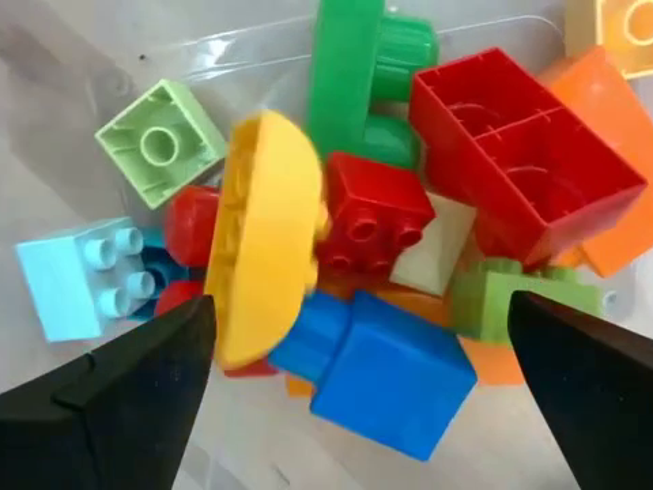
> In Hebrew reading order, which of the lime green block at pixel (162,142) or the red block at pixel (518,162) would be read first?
The red block
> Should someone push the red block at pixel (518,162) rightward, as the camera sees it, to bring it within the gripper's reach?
No
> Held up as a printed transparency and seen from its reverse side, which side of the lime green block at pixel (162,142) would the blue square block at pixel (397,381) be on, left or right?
Left
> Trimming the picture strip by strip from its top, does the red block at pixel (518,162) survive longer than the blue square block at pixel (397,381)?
No
